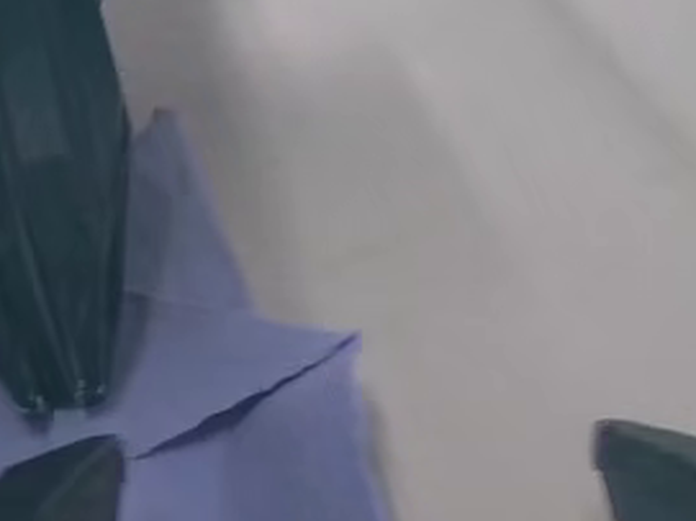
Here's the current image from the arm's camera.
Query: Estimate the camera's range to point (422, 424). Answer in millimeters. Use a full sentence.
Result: Relative to the camera, point (422, 424) sits at a depth of 128 mm.
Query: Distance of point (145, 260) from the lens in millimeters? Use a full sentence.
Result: The distance between the camera and point (145, 260) comes out to 149 mm.
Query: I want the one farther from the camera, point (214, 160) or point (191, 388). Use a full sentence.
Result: Comparing how far point (214, 160) and point (191, 388) are from the camera, the farther is point (214, 160).
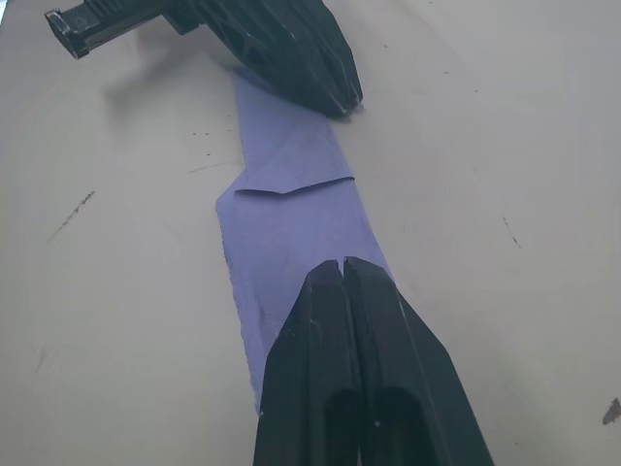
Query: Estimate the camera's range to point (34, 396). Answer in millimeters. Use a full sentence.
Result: Relative to the camera, point (34, 396) sits at a depth of 93 mm.
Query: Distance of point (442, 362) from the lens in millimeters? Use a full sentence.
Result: The distance between the camera and point (442, 362) comes out to 64 mm.
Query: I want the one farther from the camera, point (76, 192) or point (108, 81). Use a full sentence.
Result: Comparing how far point (76, 192) and point (108, 81) are from the camera, the farther is point (108, 81).
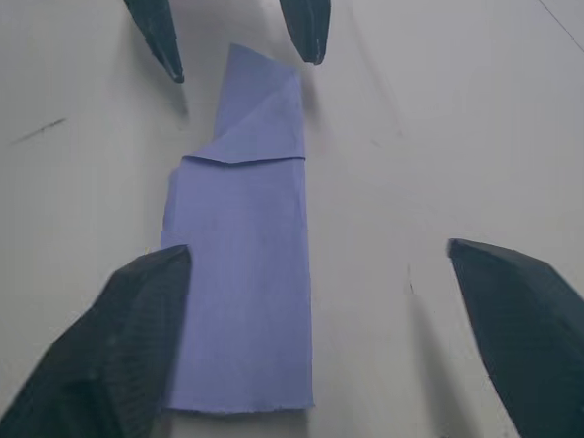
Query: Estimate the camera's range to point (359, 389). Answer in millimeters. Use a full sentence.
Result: Relative to the camera, point (359, 389) sits at a depth of 111 mm.
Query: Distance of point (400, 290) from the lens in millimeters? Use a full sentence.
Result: The distance between the camera and point (400, 290) comes out to 136 mm.
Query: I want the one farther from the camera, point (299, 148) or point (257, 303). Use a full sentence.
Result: Comparing how far point (299, 148) and point (257, 303) are from the camera, the farther is point (299, 148).
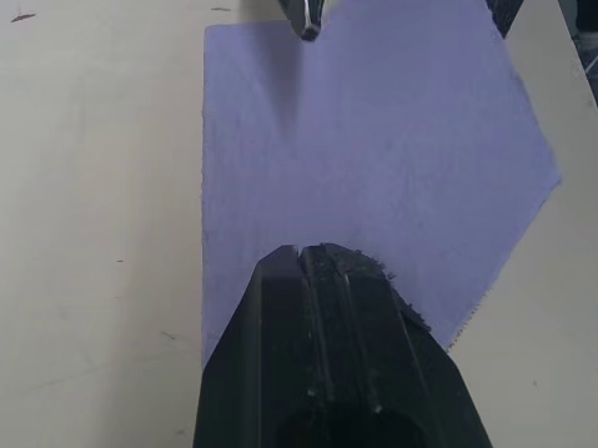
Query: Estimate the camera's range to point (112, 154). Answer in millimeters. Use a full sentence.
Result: Relative to the camera, point (112, 154) sits at a depth of 121 mm.
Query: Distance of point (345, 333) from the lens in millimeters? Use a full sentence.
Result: The distance between the camera and point (345, 333) comes out to 64 mm.
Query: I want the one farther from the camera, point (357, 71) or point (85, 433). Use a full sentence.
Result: Comparing how far point (357, 71) and point (85, 433) are from the camera, the farther is point (357, 71).
